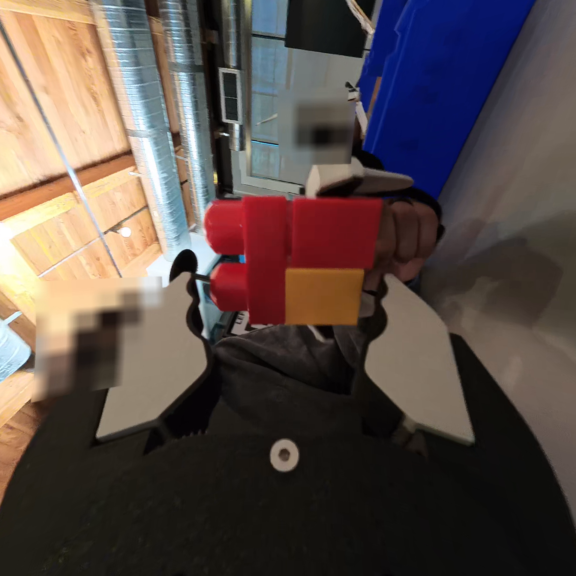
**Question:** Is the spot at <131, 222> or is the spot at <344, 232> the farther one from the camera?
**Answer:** the spot at <131, 222>

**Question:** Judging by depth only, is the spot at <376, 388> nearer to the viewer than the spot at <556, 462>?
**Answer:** yes

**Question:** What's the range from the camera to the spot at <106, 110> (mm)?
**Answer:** about 2669 millimetres

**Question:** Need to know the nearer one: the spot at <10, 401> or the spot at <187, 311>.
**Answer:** the spot at <187, 311>

